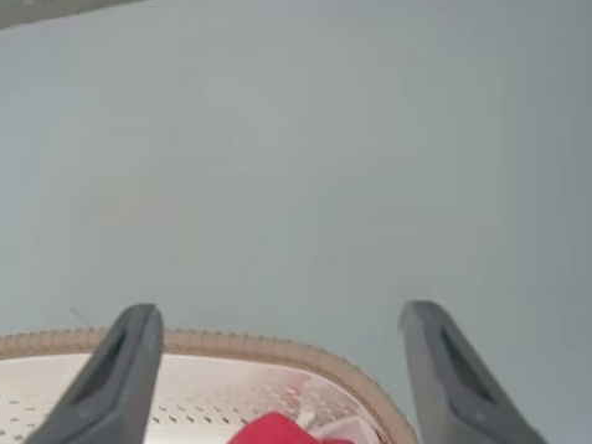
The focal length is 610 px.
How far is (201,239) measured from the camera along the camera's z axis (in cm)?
44.0

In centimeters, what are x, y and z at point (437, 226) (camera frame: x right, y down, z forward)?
(9.1, 0.4, 40.0)

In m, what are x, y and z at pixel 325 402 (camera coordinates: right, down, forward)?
(0.013, 0.077, 0.254)

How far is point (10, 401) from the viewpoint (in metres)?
0.326

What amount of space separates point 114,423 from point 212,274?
0.349 m

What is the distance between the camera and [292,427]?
25.4 centimetres

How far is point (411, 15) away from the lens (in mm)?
478

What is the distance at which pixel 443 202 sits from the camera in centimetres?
40.6

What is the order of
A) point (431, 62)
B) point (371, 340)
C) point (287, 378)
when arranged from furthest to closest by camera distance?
point (431, 62), point (371, 340), point (287, 378)

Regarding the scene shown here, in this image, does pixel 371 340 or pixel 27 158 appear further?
pixel 27 158

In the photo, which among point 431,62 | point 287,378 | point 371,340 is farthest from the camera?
point 431,62

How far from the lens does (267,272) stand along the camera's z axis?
1.364 feet

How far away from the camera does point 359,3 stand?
497 mm

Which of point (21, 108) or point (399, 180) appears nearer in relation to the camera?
point (399, 180)

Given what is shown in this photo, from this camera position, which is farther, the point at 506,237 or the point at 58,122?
the point at 58,122

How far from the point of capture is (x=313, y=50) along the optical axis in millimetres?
488

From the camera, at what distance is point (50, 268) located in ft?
1.519

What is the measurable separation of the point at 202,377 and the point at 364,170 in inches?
8.15

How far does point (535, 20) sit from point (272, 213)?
229 millimetres

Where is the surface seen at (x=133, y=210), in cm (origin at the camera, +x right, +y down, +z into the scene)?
(-12.6, -0.8, 46.7)

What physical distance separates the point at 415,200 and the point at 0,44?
0.439 metres

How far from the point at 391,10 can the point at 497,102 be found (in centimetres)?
11.7

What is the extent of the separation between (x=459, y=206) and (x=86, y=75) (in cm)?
34.4
